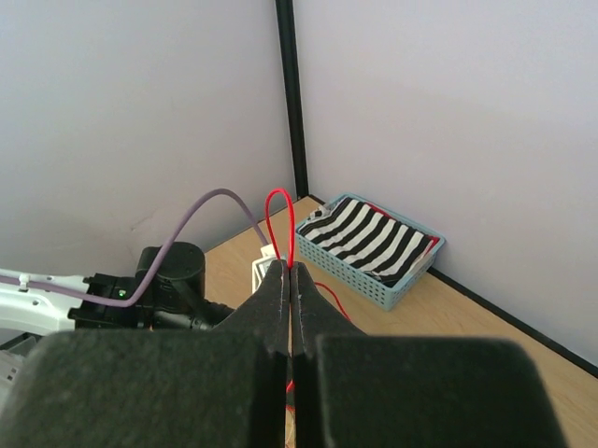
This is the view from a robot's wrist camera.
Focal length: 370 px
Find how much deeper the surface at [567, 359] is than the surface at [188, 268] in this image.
26.9 cm.
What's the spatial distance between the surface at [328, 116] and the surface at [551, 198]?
roughly 52.8 cm
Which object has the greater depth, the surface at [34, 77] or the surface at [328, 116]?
I'd go with the surface at [328, 116].
